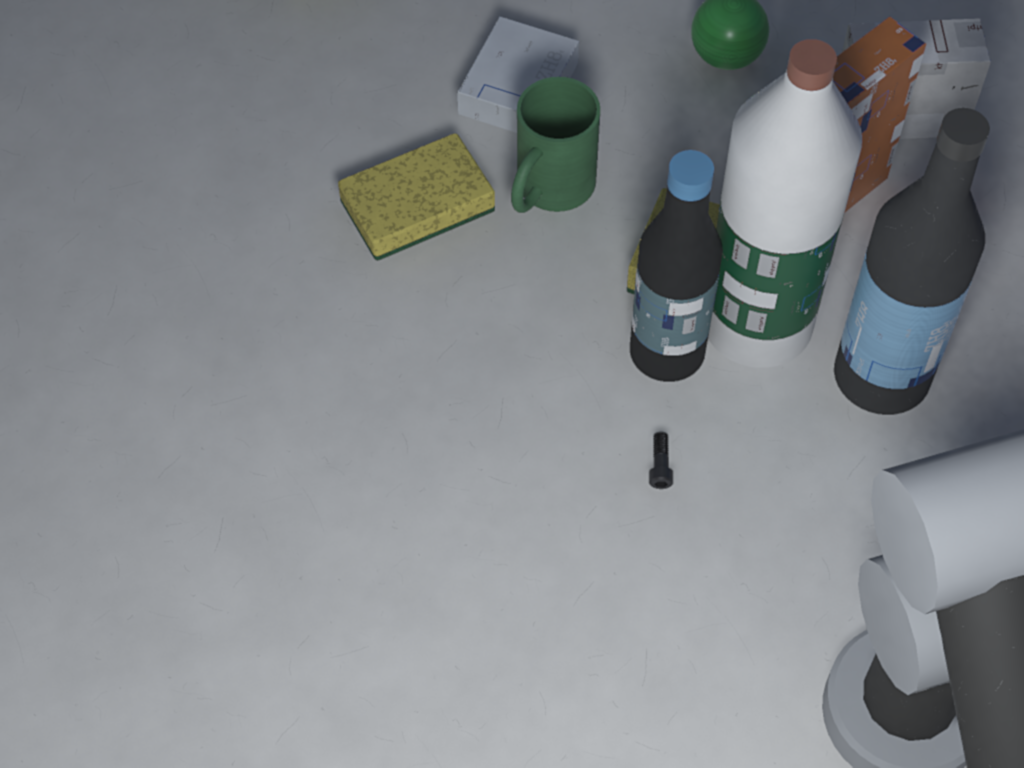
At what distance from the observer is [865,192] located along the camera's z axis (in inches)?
57.26

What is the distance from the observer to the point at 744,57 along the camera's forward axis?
1493mm

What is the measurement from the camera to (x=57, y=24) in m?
1.563

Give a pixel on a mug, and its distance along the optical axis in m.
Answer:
[556,161], 1.398 m

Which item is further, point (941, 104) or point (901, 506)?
point (941, 104)

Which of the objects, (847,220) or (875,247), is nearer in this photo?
(875,247)

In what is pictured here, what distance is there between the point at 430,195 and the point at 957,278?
442 mm

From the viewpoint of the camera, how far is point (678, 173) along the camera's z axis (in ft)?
3.889

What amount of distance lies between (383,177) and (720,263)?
318mm

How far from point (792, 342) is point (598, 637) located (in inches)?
10.95

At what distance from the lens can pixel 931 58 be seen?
4.634 ft

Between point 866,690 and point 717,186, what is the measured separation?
468 mm

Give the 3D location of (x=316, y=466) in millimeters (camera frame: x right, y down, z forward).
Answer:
(-148, 62, 1335)

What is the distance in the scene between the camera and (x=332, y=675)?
1.249 meters

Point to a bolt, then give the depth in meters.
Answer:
[661,463], 1.317 meters

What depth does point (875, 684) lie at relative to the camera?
45.88 inches

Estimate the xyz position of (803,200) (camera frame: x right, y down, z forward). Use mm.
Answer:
(196, -124, 1191)

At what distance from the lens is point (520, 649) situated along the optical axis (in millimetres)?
1258

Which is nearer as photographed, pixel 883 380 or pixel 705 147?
pixel 883 380
